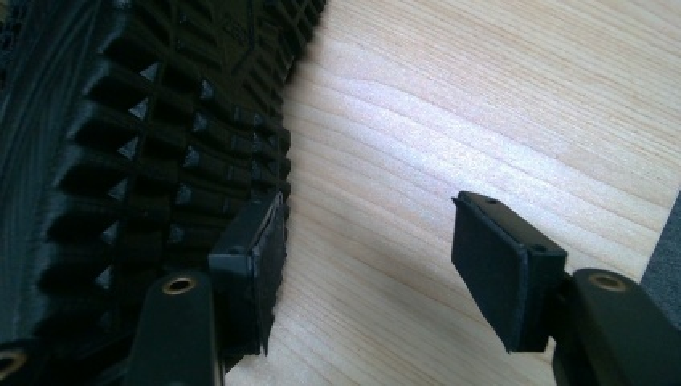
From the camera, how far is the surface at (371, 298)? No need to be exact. 14 cm
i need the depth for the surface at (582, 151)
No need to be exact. 14 cm
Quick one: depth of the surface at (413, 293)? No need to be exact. 14 cm
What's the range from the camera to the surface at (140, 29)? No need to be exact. 8 cm
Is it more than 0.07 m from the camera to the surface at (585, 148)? Yes
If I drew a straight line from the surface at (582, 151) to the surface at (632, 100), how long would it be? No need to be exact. 3 cm
